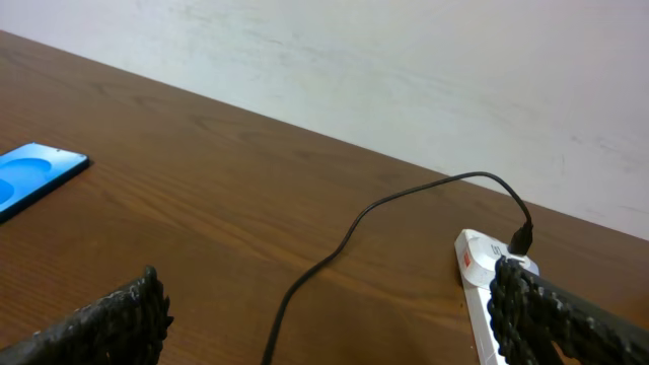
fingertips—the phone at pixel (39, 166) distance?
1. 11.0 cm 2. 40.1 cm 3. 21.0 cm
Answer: 2
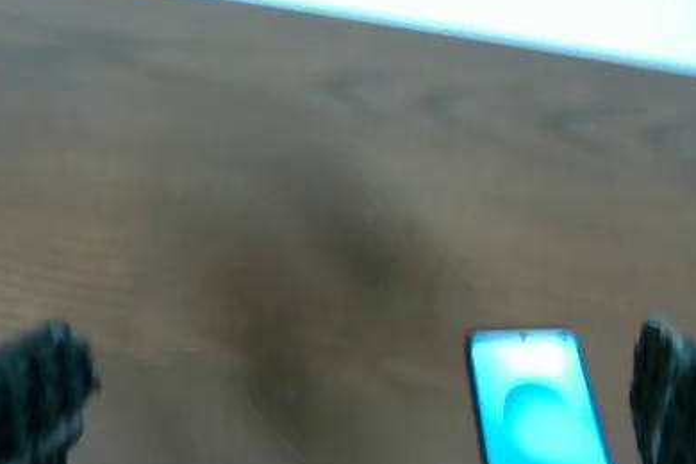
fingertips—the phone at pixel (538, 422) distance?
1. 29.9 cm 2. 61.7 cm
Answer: 1
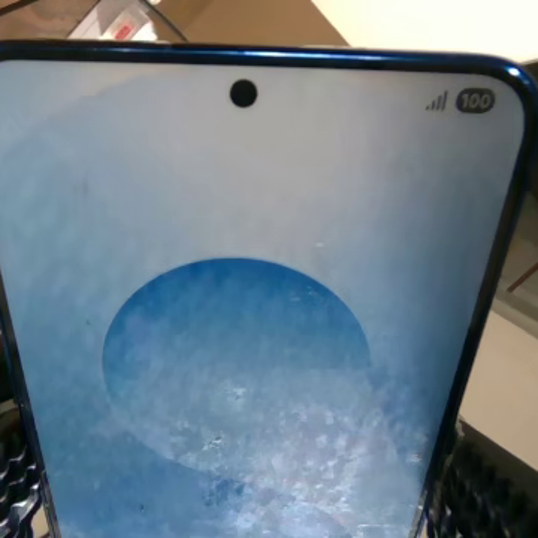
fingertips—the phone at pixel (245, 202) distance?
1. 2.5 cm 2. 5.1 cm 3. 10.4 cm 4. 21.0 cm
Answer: 2
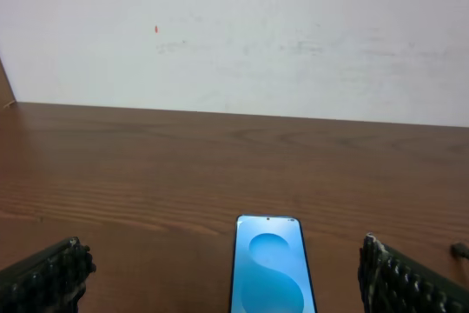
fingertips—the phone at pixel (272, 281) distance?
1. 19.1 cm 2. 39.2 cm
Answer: 1
